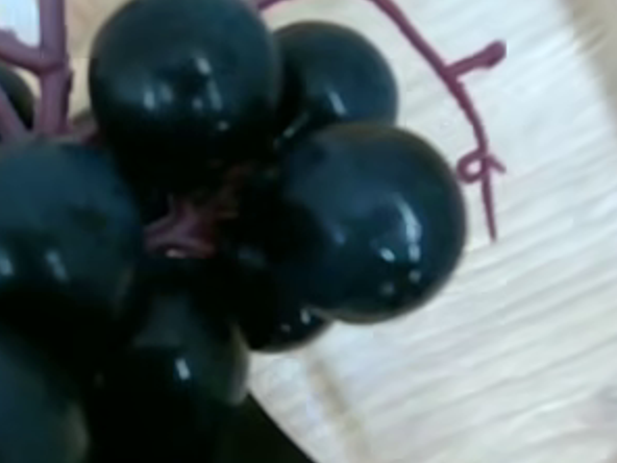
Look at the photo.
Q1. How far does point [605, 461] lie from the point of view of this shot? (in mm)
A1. 215

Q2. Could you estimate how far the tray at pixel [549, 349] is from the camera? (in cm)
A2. 20.9

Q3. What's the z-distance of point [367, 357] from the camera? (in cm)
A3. 20.3

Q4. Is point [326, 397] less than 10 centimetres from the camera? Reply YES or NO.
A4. NO

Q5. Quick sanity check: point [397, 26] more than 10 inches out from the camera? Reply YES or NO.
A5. NO

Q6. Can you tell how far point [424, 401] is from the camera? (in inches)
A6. 8.1

